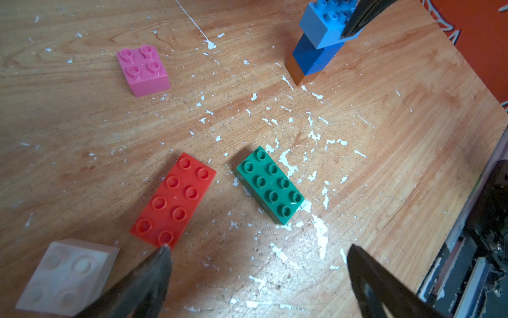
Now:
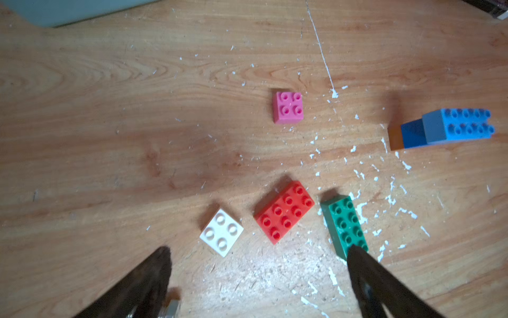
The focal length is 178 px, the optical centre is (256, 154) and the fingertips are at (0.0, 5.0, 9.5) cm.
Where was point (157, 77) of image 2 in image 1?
out of view
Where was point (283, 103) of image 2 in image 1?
[129, 63]
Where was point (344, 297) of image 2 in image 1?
[302, 269]
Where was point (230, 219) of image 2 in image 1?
[78, 252]
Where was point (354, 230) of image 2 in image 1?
[279, 183]
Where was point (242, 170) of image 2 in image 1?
[99, 173]
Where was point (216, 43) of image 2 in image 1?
[5, 18]
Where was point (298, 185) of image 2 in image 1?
[181, 157]
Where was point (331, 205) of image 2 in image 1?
[239, 166]
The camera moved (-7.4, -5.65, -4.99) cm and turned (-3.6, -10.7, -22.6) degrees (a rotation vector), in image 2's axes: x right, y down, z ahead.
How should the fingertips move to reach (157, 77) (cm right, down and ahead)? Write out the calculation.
In image 1: out of view, so can't triangulate
Depth by eye ≈ 20.3 cm
Right of the camera ≈ -11.3 cm
Down from the camera ≈ -8.1 cm
Offset = (right, down, depth) - fingertips = (-11.3, -8.1, 20.3) - (0.0, 5.0, 9.5) = (-11.3, -13.1, 10.8) cm
Would closing now pinch that exact spot? no
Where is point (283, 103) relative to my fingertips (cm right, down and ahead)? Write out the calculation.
In image 1: (129, 63)
Lens distortion: small
Corrected for the turn = (129, 63) rotated by (3.6, 10.7, 22.6) degrees = (212, 23)
Disparity in y = 23 - 103 = -80 px
Pixels from centre = 23 - 154 = -131 px
Depth = (focal length × move down - pixels from centre × move ahead) / disparity = (178 × (-5.65) - (-131) × (-4.99)) / (-80) = (-1005.7 - 653.69) / (-80) = -1659.39 / (-80) = 20.7 cm
Right of the camera ≈ 3.2 cm
Down from the camera ≈ -5.5 cm
Offset = (right, down, depth) - fingertips = (3.2, -5.5, 20.7) - (0.0, 5.0, 9.5) = (3.2, -10.5, 11.2) cm
Would closing now pinch that exact spot? no
